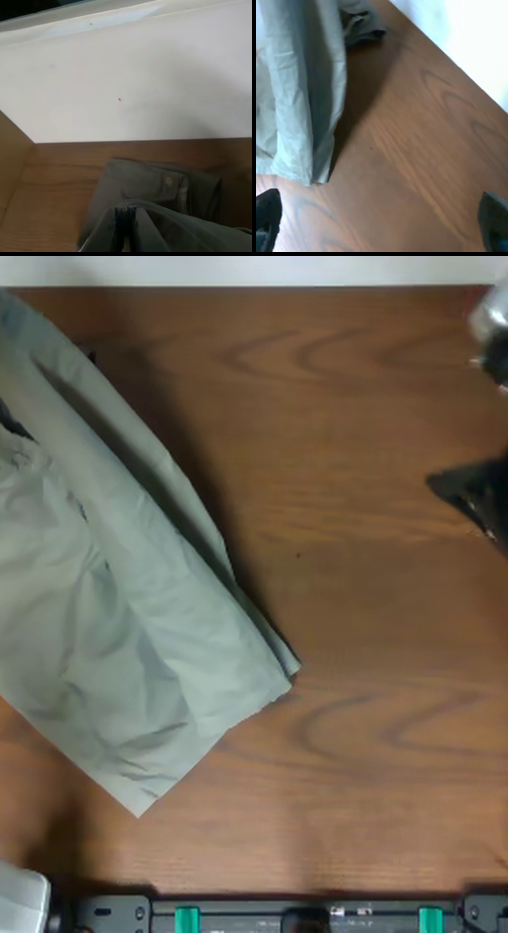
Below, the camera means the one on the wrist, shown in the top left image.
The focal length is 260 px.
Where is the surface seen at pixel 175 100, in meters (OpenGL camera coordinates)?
(0.107, 0.056, -0.567)

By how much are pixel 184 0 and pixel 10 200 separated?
26.36 inches

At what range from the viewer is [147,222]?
78 millimetres

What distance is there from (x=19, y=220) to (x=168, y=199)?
1.330 feet

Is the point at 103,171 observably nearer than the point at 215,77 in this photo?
No

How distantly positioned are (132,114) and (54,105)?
0.20 meters

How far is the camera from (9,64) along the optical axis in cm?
57.1

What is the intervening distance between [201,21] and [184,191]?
0.34 meters

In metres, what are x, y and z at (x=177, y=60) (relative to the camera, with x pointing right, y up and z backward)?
(0.096, 0.121, -0.483)

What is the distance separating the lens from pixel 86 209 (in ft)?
2.10

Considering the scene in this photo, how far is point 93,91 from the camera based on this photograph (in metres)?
0.59

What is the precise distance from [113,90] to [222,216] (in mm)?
352

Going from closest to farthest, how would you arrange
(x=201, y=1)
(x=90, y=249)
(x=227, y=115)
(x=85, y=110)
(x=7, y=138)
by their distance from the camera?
(x=90, y=249)
(x=201, y=1)
(x=227, y=115)
(x=85, y=110)
(x=7, y=138)

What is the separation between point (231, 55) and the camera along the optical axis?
0.45m

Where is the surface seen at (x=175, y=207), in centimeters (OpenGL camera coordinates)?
(10.4, -17.1, -54.4)

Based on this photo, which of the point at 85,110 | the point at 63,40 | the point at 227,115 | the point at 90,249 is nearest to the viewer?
the point at 90,249

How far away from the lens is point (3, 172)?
2.381 feet

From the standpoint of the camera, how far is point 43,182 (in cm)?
73.4

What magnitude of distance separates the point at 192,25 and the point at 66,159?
511 millimetres

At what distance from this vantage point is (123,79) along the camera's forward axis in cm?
54.6

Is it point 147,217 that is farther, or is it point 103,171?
point 103,171

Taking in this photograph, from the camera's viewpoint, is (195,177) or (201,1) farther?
(195,177)

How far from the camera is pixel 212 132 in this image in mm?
635
